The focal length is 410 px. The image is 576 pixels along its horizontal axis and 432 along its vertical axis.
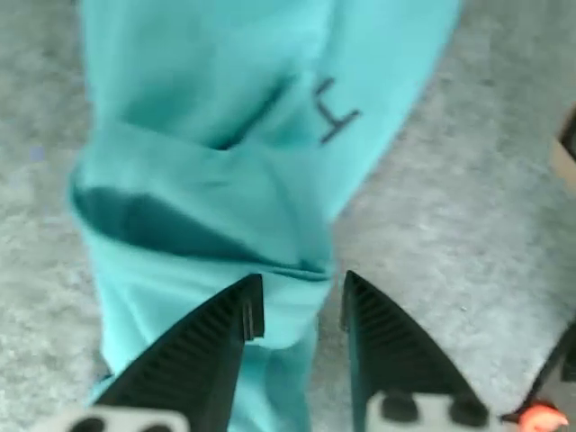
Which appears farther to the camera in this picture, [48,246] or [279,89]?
[48,246]

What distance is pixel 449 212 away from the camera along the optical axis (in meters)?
0.166

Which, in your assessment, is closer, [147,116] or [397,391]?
[397,391]

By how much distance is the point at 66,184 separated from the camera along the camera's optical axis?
0.516 ft

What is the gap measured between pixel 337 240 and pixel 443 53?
0.080 m

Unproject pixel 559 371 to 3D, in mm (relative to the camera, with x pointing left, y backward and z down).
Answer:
(-135, -201, 77)

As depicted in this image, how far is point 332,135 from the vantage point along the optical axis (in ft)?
0.462

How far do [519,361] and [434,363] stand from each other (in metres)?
0.143

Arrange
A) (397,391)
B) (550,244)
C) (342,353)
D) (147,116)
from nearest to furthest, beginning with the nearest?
(397,391) < (147,116) < (550,244) < (342,353)

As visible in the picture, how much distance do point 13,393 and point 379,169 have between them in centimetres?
20.9

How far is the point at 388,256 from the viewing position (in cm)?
17.4

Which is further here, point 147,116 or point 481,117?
point 481,117

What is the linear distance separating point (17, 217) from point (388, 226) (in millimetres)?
150

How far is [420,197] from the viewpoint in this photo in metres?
0.163

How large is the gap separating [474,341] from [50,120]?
0.669ft

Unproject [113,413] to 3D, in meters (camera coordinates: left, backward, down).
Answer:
(0.031, -0.074, 0.036)

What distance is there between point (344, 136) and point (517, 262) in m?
0.099

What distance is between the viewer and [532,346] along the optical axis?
19.5cm

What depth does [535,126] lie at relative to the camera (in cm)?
15.1

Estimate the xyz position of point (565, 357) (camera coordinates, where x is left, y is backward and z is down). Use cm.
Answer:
(-13.6, -19.7, 6.9)

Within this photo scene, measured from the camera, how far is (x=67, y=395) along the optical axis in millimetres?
205

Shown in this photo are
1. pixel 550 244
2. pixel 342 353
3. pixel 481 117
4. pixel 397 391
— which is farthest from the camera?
pixel 342 353

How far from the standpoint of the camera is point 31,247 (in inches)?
6.62
